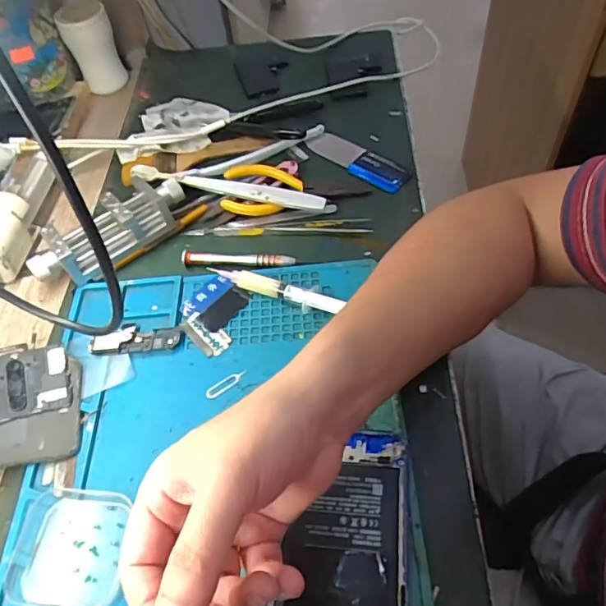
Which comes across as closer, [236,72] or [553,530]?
[553,530]

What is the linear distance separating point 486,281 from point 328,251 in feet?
0.454

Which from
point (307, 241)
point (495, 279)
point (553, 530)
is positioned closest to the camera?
point (495, 279)

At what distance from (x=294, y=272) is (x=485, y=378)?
1.033ft

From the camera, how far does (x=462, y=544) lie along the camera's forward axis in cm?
29.0

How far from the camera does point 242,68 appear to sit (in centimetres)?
58.6

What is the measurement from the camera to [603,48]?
676mm

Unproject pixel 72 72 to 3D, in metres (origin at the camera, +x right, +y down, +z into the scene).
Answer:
(-0.262, -0.262, 0.586)

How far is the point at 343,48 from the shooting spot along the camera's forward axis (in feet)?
1.945

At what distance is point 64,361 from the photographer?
1.212ft

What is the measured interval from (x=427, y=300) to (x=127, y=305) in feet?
0.784

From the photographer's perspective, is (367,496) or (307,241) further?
(307,241)

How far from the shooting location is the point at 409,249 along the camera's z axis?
33.1 centimetres

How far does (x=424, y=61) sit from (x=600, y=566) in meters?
0.503

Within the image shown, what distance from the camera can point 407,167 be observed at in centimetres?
46.8

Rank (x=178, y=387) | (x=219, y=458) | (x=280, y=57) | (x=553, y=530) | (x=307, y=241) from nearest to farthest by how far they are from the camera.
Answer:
(x=219, y=458) → (x=178, y=387) → (x=307, y=241) → (x=553, y=530) → (x=280, y=57)

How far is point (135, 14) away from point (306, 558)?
0.587m

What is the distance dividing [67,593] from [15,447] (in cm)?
10.2

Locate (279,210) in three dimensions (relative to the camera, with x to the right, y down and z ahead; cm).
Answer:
(-2.0, -8.0, 44.7)

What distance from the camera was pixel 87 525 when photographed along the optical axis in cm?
31.1

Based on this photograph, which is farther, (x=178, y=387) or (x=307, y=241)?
(x=307, y=241)

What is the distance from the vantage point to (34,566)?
29.7 cm

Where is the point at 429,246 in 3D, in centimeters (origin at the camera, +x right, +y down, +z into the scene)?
(8.1, -3.6, 32.9)
